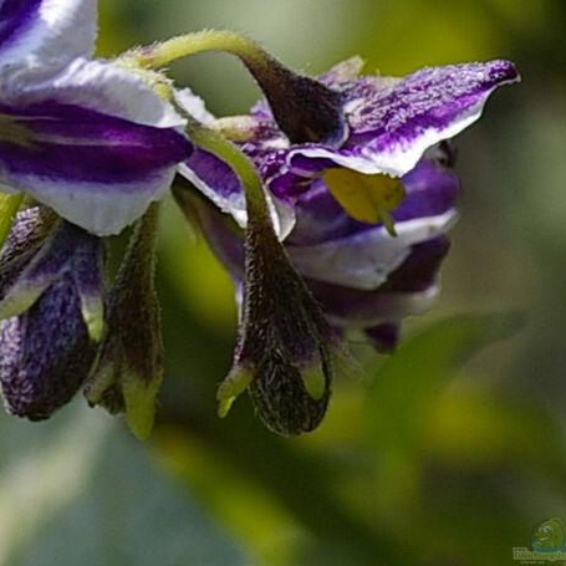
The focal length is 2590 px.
What's the camera depth reading for pixel (325, 283)? A rough figure will do.
Answer:
6 inches.
How far from the camera would you say the dark purple bud @ (132, 336) is? A rough figure will do.
Answer:
5 inches.
Could you estimate how far pixel (431, 203) is from the camera? A rough figure will do.
Answer:
6 inches.
